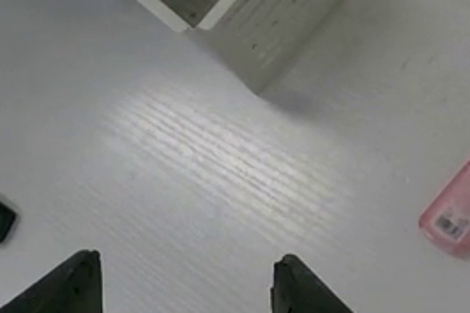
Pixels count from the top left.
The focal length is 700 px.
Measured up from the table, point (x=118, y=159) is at 0.000 m.
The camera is 0.367 m above the table.
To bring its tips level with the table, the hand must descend 0.226 m.
